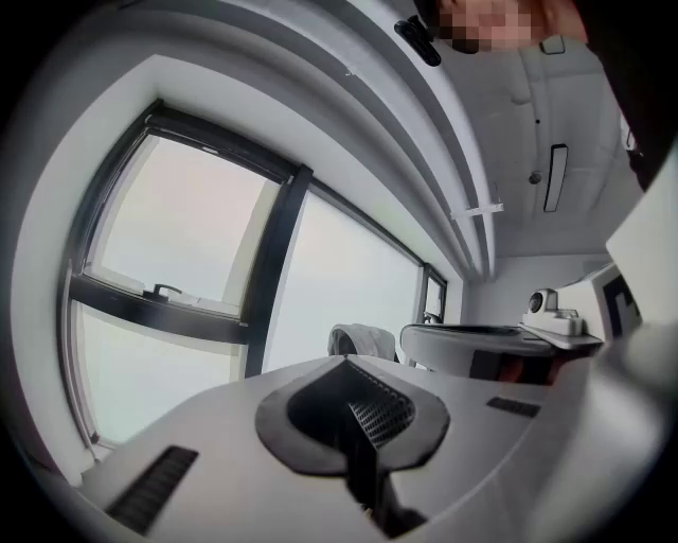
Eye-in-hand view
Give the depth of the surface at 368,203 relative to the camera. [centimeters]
Maybe 99.9 cm.
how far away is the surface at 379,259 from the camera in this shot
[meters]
I'd estimate 1.271 m.
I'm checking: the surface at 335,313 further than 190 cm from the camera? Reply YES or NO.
NO
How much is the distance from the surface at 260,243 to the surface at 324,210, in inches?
It's about 17.9 in.
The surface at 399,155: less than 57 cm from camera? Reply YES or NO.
NO
